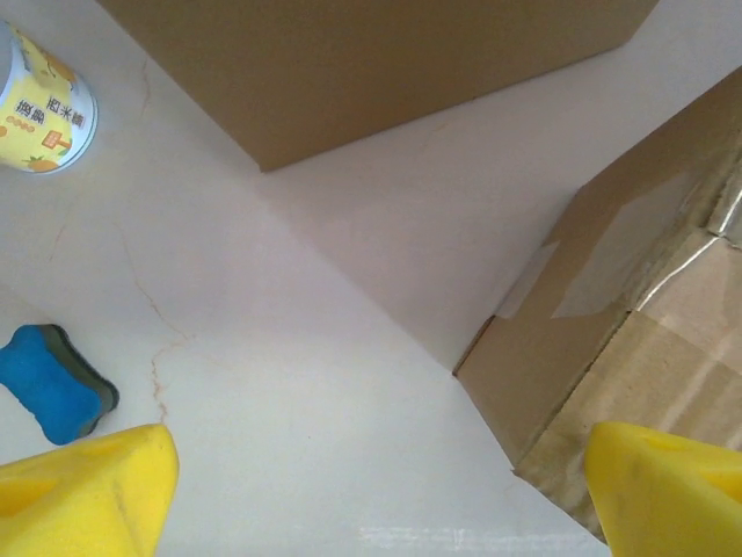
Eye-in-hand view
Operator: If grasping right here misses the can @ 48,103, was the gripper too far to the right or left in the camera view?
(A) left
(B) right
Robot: B
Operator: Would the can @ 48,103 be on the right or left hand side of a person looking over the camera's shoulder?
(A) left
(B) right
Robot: A
